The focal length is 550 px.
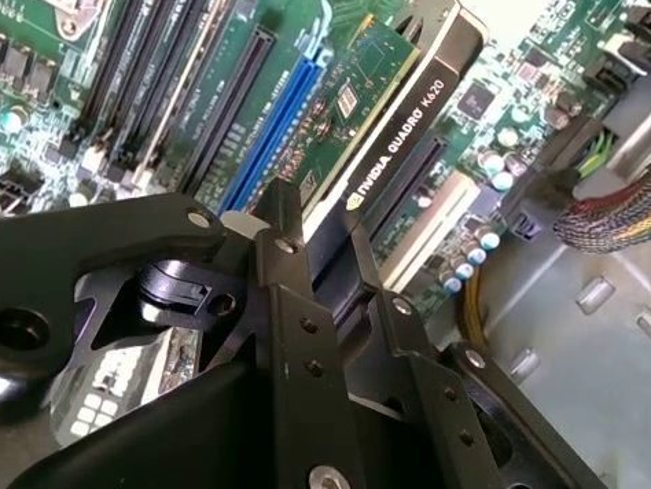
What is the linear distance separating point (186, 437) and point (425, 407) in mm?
39

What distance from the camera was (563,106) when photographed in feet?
0.730

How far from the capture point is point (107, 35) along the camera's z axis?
0.664 feet

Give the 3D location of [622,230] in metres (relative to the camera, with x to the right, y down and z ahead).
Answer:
(0.087, -0.004, 0.165)

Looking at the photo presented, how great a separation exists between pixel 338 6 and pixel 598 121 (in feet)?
0.352

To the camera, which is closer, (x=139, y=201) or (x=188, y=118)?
(x=139, y=201)

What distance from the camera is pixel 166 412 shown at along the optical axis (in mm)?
70

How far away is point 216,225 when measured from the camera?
114mm

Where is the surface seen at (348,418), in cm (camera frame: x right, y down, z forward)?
(0.3, 2.4, 7.6)

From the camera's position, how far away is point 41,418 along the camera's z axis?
0.214ft

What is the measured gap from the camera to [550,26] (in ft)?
0.697

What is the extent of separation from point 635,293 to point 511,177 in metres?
0.068

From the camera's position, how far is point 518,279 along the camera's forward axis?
0.793 feet

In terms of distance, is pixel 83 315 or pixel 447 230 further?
pixel 447 230

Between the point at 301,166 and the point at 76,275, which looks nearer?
the point at 76,275

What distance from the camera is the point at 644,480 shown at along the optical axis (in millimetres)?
157

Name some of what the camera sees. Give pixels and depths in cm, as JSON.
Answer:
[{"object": "gpu", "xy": [414, 96], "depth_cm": 12.4}]

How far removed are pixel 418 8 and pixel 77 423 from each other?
0.547 ft
